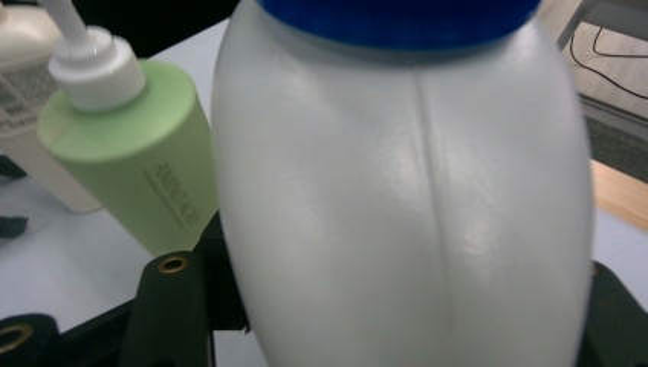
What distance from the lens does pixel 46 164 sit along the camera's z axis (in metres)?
0.292

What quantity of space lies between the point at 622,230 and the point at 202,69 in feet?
1.797

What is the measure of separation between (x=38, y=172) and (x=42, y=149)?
0.092ft

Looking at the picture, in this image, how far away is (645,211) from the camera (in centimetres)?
36.5

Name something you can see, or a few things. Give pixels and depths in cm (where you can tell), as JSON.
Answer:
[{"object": "green bottle", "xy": [133, 161], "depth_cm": 15.8}, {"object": "white bottle", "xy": [405, 199]}]

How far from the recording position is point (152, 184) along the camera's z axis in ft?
0.567

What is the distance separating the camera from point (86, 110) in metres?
0.156

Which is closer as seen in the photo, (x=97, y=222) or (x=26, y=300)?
(x=26, y=300)

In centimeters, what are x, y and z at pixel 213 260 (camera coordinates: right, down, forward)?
(-2.7, 1.9, 8.1)

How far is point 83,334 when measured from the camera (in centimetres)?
6.8

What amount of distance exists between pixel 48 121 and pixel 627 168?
1603 mm

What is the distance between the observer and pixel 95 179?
0.163m

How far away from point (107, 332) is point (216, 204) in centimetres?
15.4

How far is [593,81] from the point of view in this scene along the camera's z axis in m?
1.479

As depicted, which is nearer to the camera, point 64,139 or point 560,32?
point 64,139

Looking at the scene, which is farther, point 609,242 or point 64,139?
point 609,242

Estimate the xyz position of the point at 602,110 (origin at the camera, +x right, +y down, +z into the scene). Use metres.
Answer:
(1.158, -0.299, 1.366)

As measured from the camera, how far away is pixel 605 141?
1.267 meters
